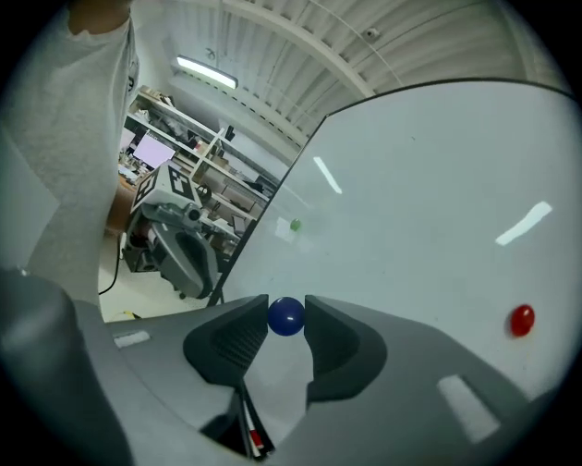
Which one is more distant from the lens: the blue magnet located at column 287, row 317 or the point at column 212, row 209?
the point at column 212, row 209
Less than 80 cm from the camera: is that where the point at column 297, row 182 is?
yes
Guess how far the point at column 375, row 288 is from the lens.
15.6 cm
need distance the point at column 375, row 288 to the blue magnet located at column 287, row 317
12.5 cm
